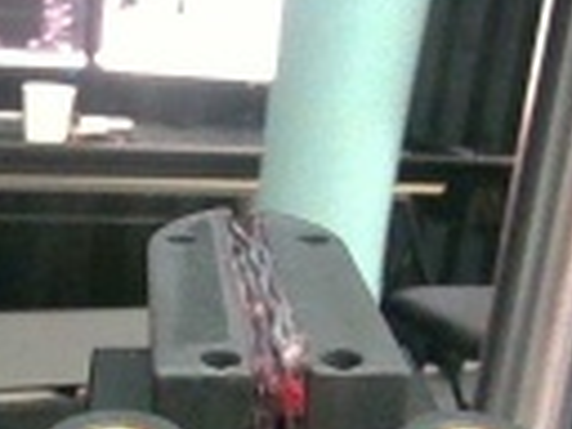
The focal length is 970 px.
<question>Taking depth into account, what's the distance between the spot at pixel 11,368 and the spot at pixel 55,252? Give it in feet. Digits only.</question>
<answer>1.0</answer>
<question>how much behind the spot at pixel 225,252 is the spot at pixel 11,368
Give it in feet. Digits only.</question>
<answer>5.1</answer>
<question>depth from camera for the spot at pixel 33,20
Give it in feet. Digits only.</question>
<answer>5.0</answer>
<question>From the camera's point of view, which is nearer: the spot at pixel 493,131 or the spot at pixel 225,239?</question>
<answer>spot at pixel 225,239</answer>
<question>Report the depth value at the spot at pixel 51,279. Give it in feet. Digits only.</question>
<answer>6.3</answer>
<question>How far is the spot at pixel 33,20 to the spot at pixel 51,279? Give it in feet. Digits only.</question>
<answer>1.9</answer>
